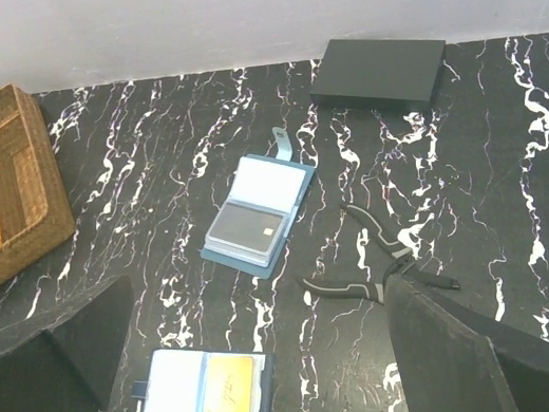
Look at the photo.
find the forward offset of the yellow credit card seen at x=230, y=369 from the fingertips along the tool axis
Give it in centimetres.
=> 12.4
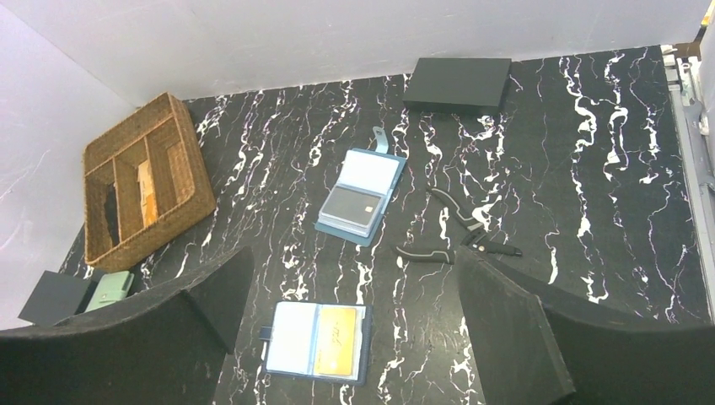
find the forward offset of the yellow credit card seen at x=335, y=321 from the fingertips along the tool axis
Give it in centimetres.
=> 12.4
